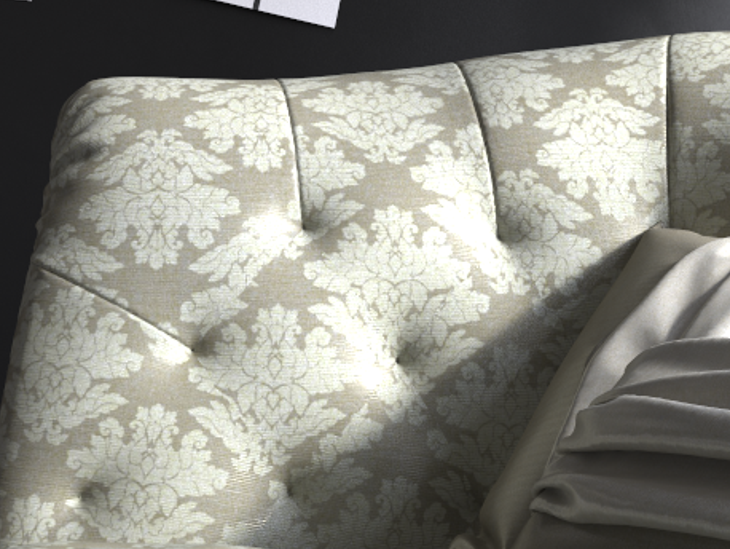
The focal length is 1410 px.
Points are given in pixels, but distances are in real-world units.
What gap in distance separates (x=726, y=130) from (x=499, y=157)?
252 mm

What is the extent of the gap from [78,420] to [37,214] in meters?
1.96

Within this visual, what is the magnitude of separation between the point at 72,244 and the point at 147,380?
0.17 m

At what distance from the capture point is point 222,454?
56.8 inches

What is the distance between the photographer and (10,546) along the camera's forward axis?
1.38 meters

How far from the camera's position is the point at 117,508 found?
1.42 metres

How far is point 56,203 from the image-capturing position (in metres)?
1.54

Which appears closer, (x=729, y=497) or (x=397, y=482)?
(x=729, y=497)

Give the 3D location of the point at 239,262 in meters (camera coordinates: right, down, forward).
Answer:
(-0.13, -0.01, 1.50)

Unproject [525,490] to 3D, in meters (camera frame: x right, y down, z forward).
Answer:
(0.14, 0.19, 1.21)

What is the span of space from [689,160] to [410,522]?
0.50 metres

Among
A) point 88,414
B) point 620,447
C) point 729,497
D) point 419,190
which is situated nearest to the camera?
point 729,497

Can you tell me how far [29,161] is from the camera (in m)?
3.33

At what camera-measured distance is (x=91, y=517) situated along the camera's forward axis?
143 centimetres

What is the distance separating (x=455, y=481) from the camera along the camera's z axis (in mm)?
1484

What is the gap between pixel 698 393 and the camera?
0.92 metres

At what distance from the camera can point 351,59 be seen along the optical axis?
346 cm

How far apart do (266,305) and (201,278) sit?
7 centimetres

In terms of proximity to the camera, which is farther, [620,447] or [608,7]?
[608,7]

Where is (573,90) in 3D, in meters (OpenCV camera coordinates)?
(0.24, -0.21, 1.62)

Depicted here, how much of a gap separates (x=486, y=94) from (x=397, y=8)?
192 centimetres

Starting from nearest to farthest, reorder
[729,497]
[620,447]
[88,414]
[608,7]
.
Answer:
1. [729,497]
2. [620,447]
3. [88,414]
4. [608,7]

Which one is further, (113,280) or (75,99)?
(75,99)
